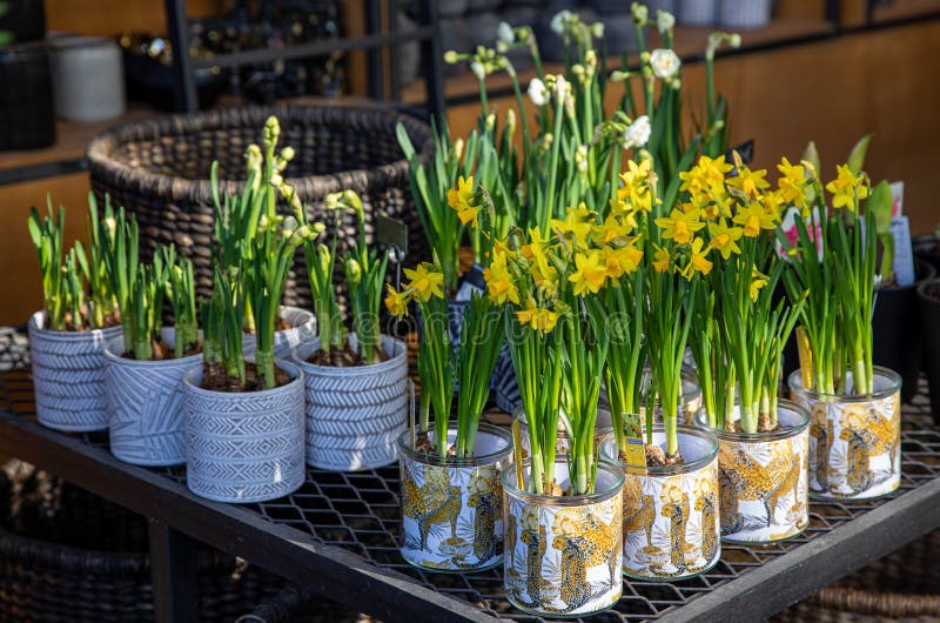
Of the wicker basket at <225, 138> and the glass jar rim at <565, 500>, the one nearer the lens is the glass jar rim.
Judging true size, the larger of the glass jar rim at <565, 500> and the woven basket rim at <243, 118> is the woven basket rim.
